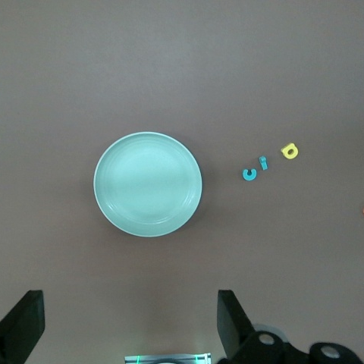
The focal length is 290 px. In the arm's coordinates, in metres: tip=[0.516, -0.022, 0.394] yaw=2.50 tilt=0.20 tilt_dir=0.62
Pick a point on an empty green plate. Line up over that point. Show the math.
Empty green plate: at (148, 184)
Where the gripper would land: (157, 160)
Error right in the picture ~ -0.018 m
Error up in the picture ~ -0.046 m
Picture right, in the arm's axes = (cos(yaw), sin(yaw)) = (cos(2.50), sin(2.50)) = (-0.801, 0.598)
Picture up, in the arm's axes = (-sin(yaw), cos(yaw)) = (-0.598, -0.801)
Move = error right * picture right + error up * picture up = -0.018 * (-0.801, 0.598) + (-0.046) * (-0.598, -0.801) = (0.042, 0.026) m
New position = tip + move = (0.516, -0.022) + (0.042, 0.026) = (0.558, 0.004) m
Length of the move = sqrt(0.042**2 + 0.026**2) = 0.049 m
Lined up to begin with (within 0.02 m)? 0.049 >= 0.02, so no
